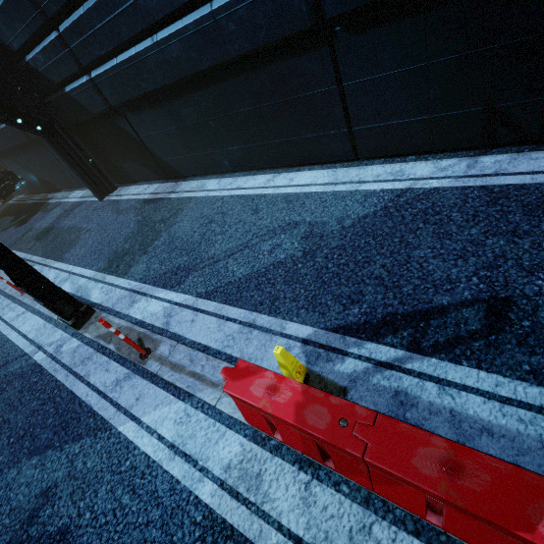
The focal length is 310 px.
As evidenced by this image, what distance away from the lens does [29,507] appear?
12.5ft

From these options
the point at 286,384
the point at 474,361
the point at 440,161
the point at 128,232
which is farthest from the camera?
the point at 128,232

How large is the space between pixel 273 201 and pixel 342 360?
12.6ft

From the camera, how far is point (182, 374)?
14.1ft

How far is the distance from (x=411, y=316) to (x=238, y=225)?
3874 mm

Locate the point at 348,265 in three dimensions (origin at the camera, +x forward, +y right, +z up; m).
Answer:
(4.52, 1.07, 0.08)

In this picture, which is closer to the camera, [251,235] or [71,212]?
[251,235]

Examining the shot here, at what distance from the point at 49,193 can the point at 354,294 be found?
16.7m

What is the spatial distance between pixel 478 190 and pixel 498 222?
70 cm

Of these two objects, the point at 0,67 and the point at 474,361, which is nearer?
the point at 474,361

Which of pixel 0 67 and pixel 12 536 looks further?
pixel 0 67

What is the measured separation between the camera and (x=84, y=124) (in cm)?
957

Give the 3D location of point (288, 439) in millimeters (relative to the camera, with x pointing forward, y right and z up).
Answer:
(2934, 149, -1599)

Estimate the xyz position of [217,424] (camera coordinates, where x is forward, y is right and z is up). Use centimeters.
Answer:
(366, -66, -183)

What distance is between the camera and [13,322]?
7.49 metres

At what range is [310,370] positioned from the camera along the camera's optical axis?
3.66 m

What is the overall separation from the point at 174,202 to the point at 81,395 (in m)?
5.25

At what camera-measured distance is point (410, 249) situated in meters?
4.28

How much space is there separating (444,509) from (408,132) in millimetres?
5205

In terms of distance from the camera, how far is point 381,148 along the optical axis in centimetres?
580

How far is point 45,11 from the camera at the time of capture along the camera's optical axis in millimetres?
6692

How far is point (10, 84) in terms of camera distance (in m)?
8.58

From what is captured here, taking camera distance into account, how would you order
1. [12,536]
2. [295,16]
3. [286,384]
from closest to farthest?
[286,384] → [12,536] → [295,16]
